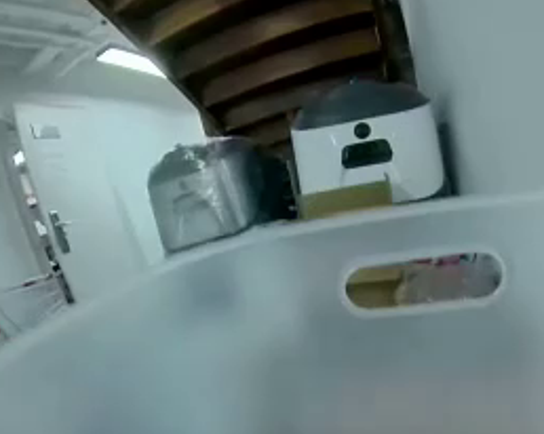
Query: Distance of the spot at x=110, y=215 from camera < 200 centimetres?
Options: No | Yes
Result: No
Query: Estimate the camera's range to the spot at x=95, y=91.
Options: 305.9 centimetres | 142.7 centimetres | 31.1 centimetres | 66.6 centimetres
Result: 305.9 centimetres
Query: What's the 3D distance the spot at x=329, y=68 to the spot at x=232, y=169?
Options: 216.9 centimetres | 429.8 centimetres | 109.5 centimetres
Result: 109.5 centimetres
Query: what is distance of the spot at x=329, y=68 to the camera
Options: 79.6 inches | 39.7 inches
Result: 79.6 inches
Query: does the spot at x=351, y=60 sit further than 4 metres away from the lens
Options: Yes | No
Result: No
